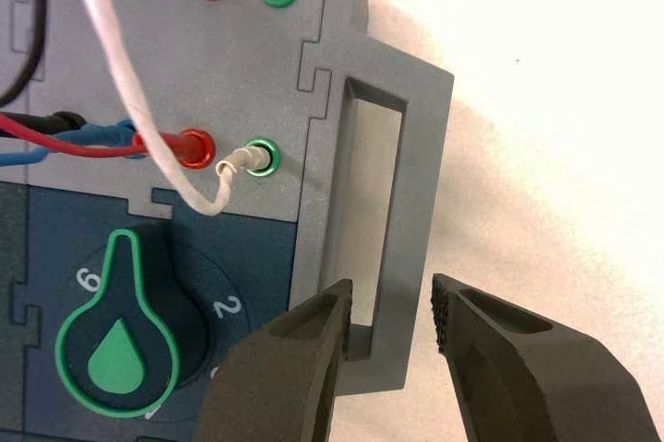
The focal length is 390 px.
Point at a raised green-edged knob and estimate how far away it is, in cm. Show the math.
Location: (122, 342)
Opposite edges: (96, 411), (172, 268)
Span in the image = √((172 - 96)² + (411 - 268)²) = 162 px
Real span ≈ 5.1 cm
Distance = focal length · real span / span in the image = 390 · 5.1 / 162 = 12.3 cm
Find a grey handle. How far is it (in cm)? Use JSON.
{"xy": [416, 207], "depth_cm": 13.7}
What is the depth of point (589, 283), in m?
0.230
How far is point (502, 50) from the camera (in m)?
0.213
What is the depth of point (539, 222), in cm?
22.6
